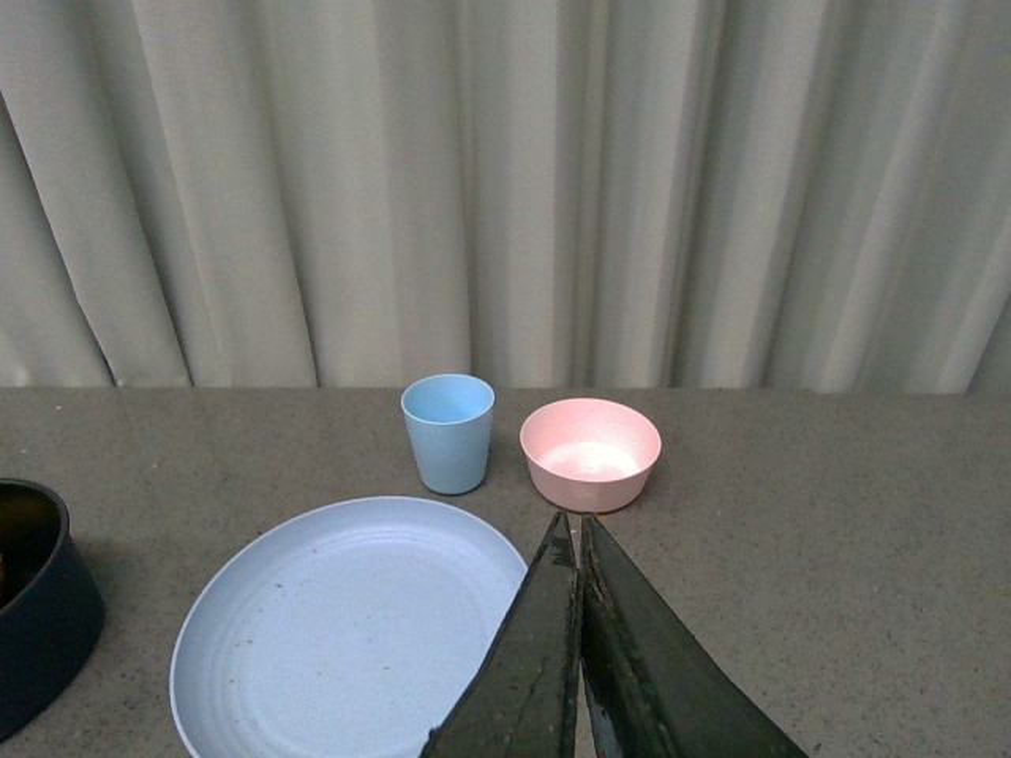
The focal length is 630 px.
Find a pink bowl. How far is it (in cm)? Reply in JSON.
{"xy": [591, 449], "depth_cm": 58.5}
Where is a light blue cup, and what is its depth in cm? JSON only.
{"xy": [447, 406], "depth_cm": 55.6}
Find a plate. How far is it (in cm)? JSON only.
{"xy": [335, 640], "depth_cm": 40.8}
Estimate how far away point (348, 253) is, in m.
0.617
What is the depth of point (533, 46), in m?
0.528
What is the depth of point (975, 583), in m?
0.449
